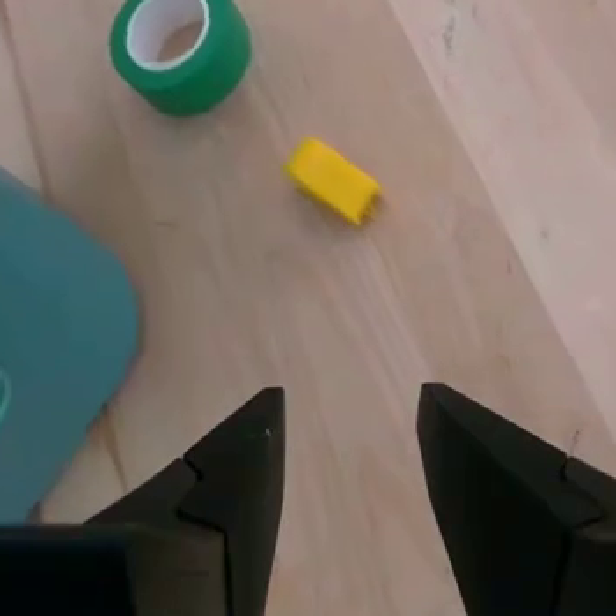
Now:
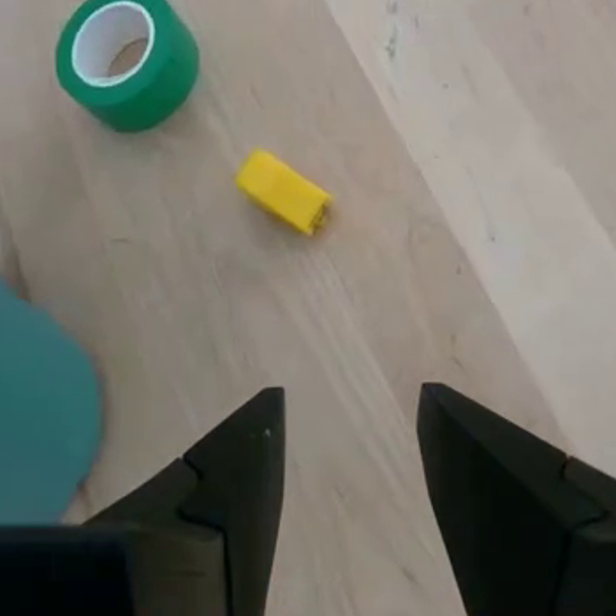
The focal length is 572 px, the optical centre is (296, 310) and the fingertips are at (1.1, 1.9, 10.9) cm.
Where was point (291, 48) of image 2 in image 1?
[345, 37]
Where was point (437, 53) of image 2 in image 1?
[495, 46]
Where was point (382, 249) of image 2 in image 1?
[431, 241]
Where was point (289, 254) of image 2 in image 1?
[336, 242]
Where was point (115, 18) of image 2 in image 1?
[170, 2]
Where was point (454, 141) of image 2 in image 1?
[511, 136]
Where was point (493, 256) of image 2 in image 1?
[545, 252]
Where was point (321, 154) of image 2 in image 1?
[373, 144]
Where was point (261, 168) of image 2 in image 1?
[312, 156]
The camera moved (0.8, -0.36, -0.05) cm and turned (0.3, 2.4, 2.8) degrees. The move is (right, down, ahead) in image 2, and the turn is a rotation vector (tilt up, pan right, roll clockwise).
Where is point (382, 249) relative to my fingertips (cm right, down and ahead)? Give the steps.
In image 1: (431, 241)
Lens distortion: small
With the camera's turn undone = (431, 241) rotated by (-0.3, -2.4, -2.8) degrees = (402, 239)
Disparity in x = 402 - 382 = 20 px
Pixels from centre = 402 - 296 = 106 px
Depth = (focal length * move right - pixels from centre * move ahead) / disparity = (572 * 0.8 - 106 * (-0.05)) / 20 = (457.6 - (-5.3)) / 20 = 462.9 / 20 = 23.1 cm
Right of the camera = (x - centre x) * depth / focal length = (382 - 296) * 23.1 / 572 = 3.5 cm
Down from the camera = (y - centre y) * depth / focal length = (249 - 310) * 23.1 / 572 = -2.5 cm
Offset = (right, down, depth) - fingertips = (3.5, -2.5, 23.1) - (1.1, 1.9, 10.9) = (2.4, -4.4, 12.2) cm
Between the fingers? no
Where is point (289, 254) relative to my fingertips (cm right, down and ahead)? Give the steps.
In image 1: (336, 242)
Lens distortion: small
With the camera's turn undone = (336, 242) rotated by (-0.3, -2.4, -2.8) degrees = (309, 244)
Disparity in x = 309 - 289 = 20 px
Pixels from centre = 309 - 296 = 13 px
Depth = (focal length * move right - pixels from centre * move ahead) / disparity = (572 * 0.8 - 13 * (-0.05)) / 20 = (457.6 - (-0.65)) / 20 = 458.25 / 20 = 22.9 cm
Right of the camera = (x - centre x) * depth / focal length = (289 - 296) * 22.9 / 572 = -0.3 cm
Down from the camera = (y - centre y) * depth / focal length = (254 - 310) * 22.9 / 572 = -2.2 cm
Offset = (right, down, depth) - fingertips = (-0.3, -2.2, 22.9) - (1.1, 1.9, 10.9) = (-1.4, -4.1, 12.0) cm
Between the fingers? no
